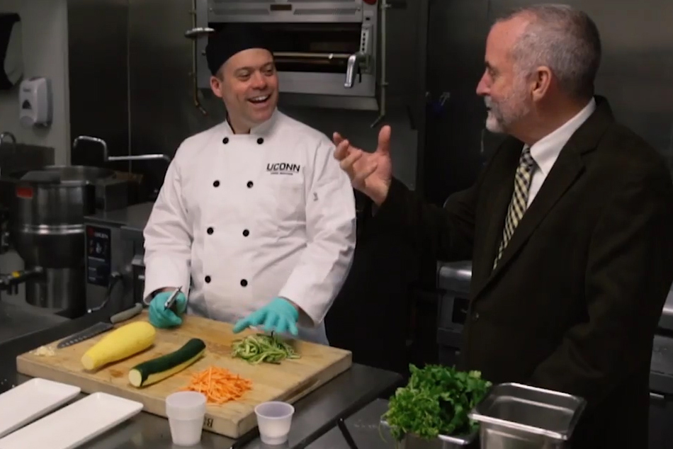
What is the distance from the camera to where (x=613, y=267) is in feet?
4.29

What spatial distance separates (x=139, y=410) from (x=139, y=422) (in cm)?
2

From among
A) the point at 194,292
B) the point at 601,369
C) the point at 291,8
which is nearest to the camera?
the point at 601,369

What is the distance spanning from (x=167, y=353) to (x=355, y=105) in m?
1.51

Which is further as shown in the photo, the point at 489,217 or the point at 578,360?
the point at 489,217

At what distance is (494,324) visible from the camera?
1505 mm

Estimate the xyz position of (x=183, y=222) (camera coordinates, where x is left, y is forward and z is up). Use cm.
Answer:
(38, 196, 1)

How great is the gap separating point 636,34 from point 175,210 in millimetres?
1564

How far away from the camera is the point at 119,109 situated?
350cm

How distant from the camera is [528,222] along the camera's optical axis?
1445 millimetres

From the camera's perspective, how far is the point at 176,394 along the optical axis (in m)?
1.24

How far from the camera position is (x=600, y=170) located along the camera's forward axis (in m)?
1.39

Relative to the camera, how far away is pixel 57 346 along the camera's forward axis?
5.08 feet

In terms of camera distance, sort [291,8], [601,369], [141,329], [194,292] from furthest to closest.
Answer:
[291,8]
[194,292]
[141,329]
[601,369]

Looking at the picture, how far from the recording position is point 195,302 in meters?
1.92

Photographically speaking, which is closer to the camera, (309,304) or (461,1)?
(309,304)

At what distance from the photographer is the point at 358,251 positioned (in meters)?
2.65

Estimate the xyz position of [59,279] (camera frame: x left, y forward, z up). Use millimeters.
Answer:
(1057, 3004, -209)

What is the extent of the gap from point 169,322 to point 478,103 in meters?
1.55

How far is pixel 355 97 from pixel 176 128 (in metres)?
1.00

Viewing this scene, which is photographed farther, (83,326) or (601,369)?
(83,326)

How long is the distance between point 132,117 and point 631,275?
107 inches

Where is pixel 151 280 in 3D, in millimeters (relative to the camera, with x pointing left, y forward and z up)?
(432, 1837, -131)
